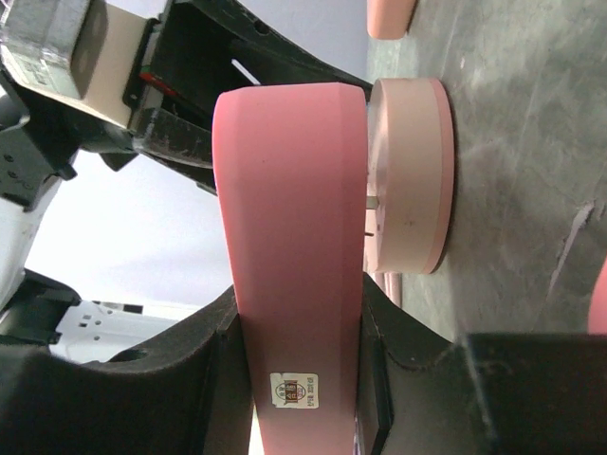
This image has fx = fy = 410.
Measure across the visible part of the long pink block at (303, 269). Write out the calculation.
Real size ≈ 2.9 cm
Endpoints: (231, 269), (361, 269)
Apparent size = 361 - 231 = 130 px
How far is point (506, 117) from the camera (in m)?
0.12
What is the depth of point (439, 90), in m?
0.19
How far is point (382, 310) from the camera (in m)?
0.10
